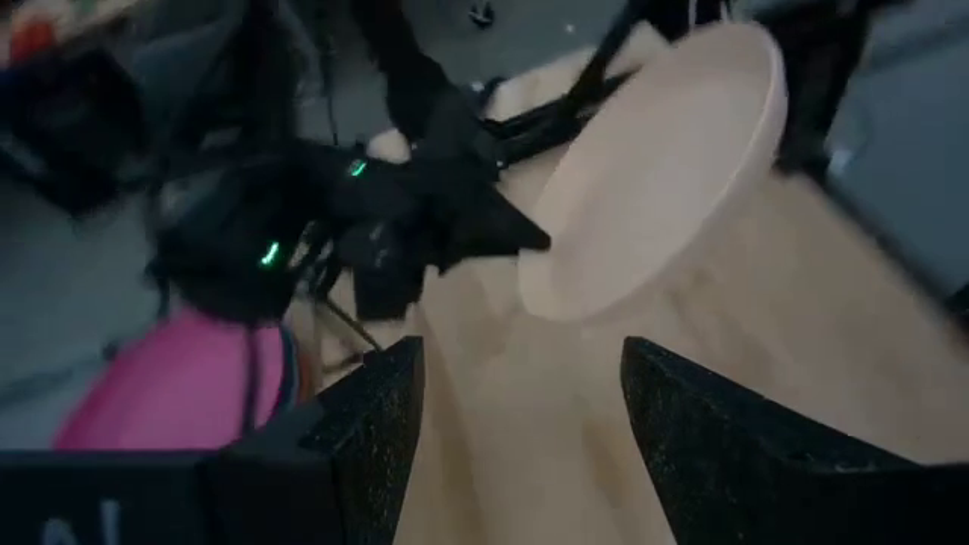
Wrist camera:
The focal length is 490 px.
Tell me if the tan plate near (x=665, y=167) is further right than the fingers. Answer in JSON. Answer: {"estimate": true}
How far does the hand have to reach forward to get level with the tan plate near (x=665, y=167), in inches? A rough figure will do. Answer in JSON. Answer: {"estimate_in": 8}
